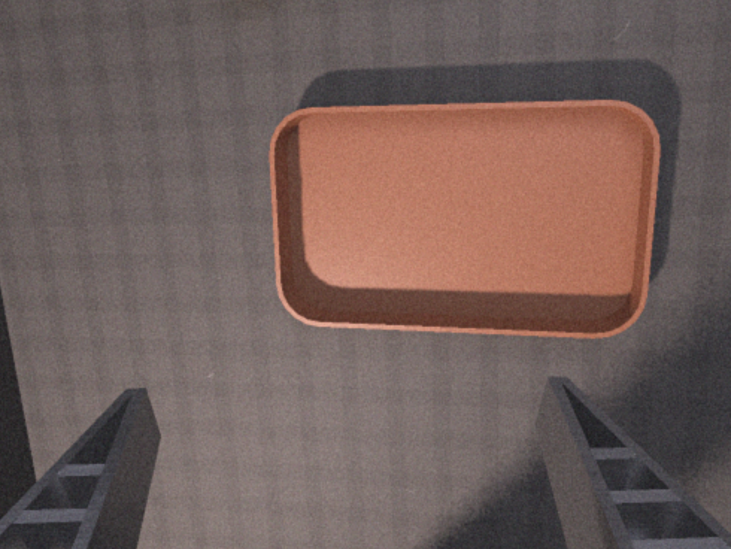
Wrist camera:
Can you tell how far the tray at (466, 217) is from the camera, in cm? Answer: 31.9 cm
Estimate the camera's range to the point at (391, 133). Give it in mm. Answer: 317 mm
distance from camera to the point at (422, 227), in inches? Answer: 12.8 in
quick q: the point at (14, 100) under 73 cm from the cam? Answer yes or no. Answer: yes
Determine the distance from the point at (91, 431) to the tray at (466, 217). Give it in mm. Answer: 244 mm
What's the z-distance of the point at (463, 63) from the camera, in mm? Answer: 306 mm
